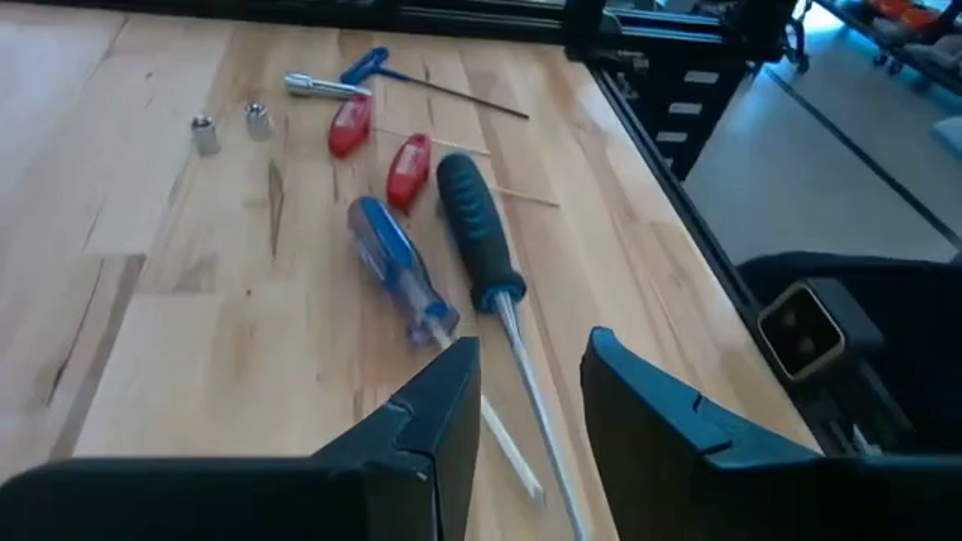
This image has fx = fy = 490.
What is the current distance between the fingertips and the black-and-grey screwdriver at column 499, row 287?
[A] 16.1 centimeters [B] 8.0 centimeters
A
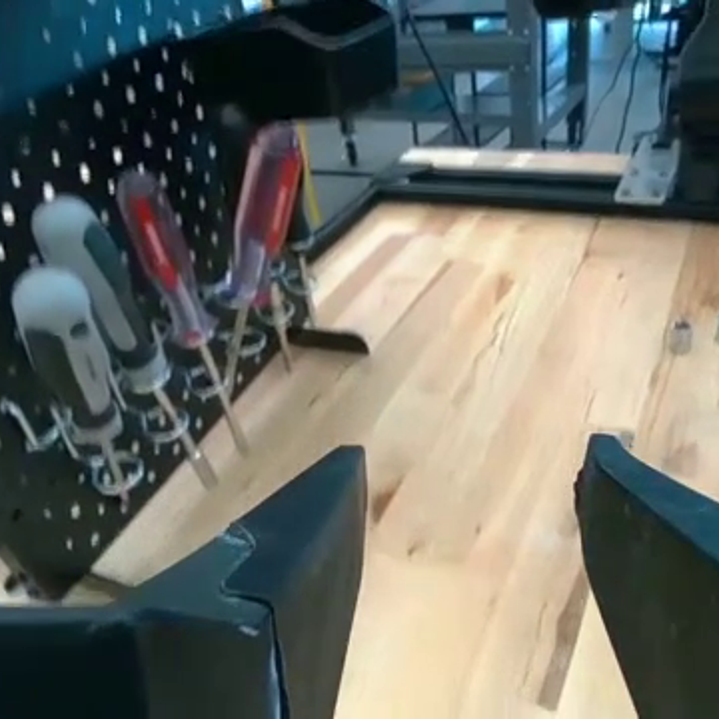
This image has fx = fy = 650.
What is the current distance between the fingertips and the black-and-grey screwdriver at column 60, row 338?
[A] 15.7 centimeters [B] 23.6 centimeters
B
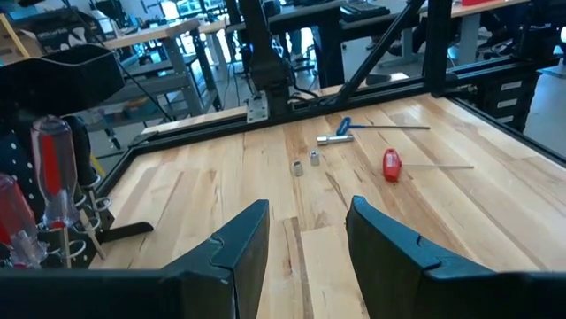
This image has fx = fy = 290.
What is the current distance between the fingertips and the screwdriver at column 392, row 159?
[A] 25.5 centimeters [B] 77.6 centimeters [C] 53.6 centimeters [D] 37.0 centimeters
D
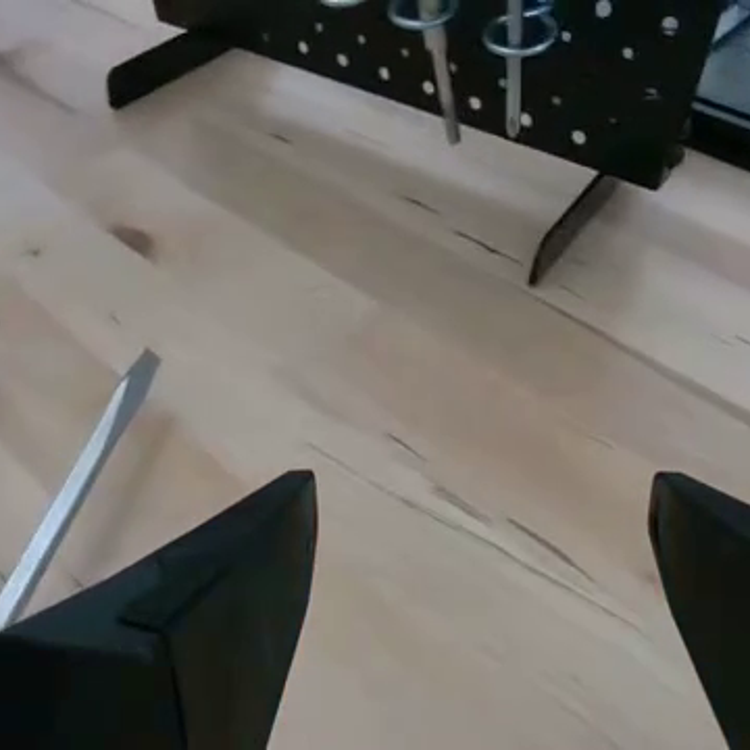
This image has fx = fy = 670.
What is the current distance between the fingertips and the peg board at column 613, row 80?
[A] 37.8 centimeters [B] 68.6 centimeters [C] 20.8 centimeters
C
